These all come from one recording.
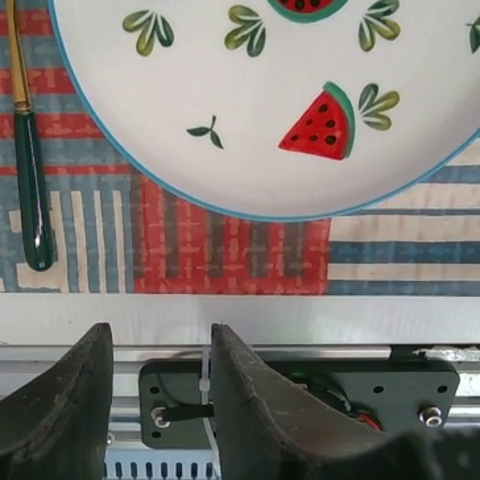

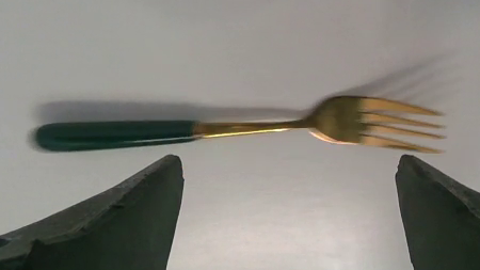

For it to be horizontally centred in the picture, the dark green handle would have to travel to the right.
